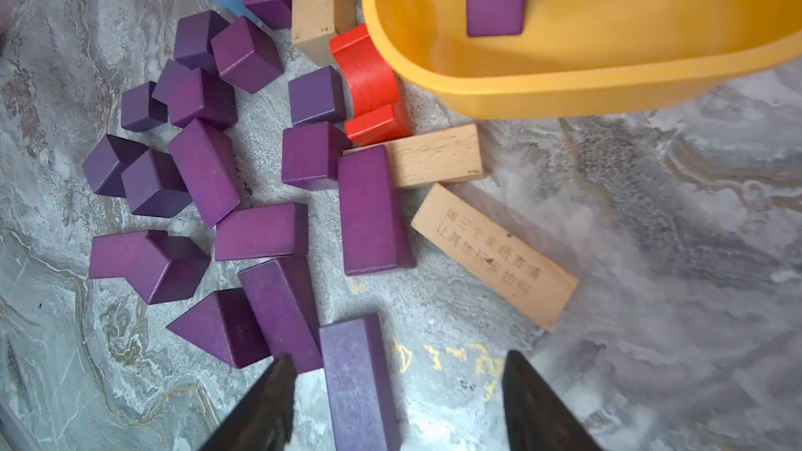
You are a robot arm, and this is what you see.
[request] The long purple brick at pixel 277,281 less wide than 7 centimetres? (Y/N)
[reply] Y
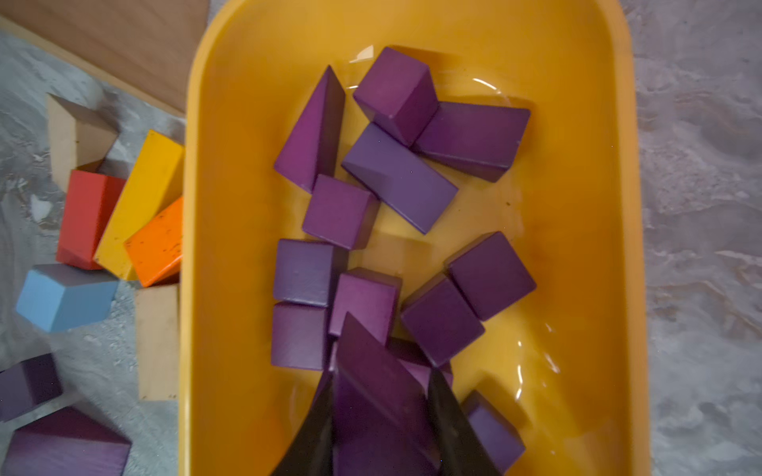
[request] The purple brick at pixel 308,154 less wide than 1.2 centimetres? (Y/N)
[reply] N
